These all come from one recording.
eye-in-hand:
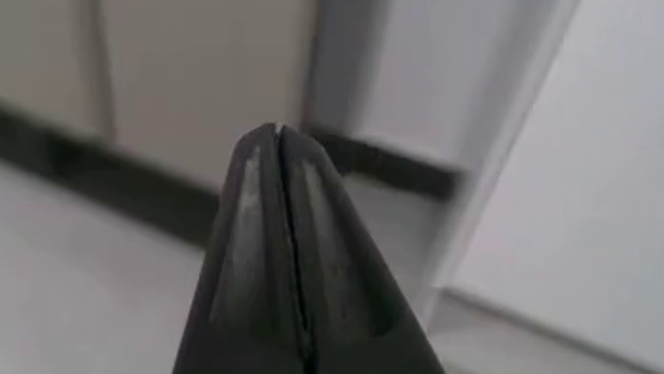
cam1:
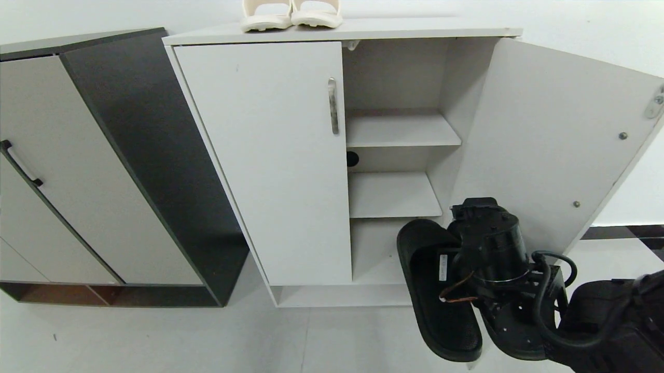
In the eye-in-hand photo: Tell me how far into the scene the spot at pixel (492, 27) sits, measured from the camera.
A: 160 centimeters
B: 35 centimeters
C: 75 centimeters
C
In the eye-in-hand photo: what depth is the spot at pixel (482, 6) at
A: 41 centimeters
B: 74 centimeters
B
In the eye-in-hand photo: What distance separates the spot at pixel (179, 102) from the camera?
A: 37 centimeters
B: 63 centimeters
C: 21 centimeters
B
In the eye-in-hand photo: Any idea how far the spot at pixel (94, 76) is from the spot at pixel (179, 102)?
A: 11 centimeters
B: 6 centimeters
A
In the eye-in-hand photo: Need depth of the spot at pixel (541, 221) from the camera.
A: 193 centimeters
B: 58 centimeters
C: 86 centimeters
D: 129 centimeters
B
